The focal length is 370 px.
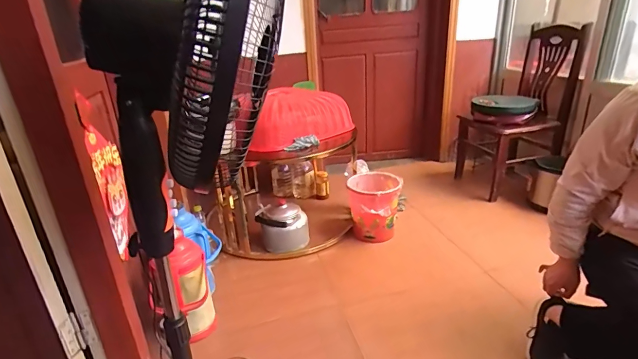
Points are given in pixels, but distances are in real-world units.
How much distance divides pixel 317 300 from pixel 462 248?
2.481 ft

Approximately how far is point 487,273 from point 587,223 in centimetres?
62.4

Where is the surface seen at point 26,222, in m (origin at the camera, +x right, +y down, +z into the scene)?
(-0.617, 0.090, 0.779)

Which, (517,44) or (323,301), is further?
(517,44)

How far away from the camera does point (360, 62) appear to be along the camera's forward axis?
235.6 centimetres

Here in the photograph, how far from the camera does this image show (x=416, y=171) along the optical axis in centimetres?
236.0

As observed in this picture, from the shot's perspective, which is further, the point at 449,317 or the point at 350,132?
the point at 350,132

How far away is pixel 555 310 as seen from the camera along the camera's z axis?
1008 mm

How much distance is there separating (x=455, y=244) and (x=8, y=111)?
1655mm

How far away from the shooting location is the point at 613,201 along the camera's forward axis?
91.5cm

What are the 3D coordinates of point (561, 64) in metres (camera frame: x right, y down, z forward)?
(1.195, -0.567, 1.818)

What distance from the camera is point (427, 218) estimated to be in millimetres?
1899

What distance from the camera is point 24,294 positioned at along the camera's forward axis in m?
0.85

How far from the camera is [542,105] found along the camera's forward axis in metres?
1.92

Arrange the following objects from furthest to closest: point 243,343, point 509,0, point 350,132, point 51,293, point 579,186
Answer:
1. point 509,0
2. point 350,132
3. point 243,343
4. point 579,186
5. point 51,293

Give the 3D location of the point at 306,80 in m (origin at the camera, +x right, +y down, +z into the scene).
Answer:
(-0.070, -0.558, 2.079)

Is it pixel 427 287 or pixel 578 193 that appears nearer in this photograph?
pixel 578 193

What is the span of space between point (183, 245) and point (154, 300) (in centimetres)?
16.7

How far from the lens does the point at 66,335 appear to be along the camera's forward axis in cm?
83.9

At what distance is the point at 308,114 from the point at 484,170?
115.0cm

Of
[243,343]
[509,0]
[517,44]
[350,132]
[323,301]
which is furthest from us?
[517,44]

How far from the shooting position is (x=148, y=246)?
61.3 cm

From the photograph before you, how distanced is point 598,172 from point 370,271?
2.742 feet
